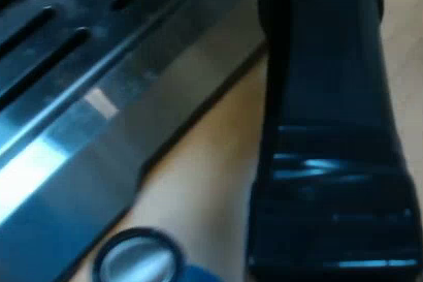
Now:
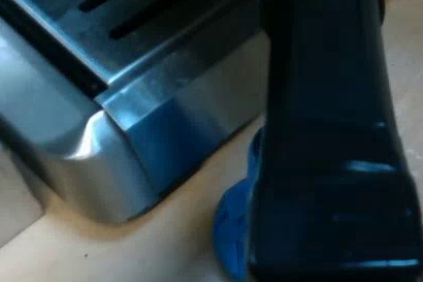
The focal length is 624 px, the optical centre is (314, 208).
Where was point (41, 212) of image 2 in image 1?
out of view
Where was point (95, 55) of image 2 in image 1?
out of view
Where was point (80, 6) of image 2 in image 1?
out of view
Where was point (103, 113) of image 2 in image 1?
out of view
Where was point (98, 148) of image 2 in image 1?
out of view
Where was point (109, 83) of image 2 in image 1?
out of view
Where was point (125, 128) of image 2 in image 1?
out of view
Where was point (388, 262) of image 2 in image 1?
on the gripper
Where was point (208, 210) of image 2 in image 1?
out of view
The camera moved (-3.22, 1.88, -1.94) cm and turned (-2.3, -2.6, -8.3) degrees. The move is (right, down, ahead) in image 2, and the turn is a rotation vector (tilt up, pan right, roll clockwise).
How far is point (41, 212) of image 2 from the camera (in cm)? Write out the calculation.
Same point in image 1: out of view, so can't triangulate
Depth ≈ 24.0 cm
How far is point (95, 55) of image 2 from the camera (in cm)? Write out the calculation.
Same point in image 1: out of view, so can't triangulate
Depth ≈ 20.9 cm
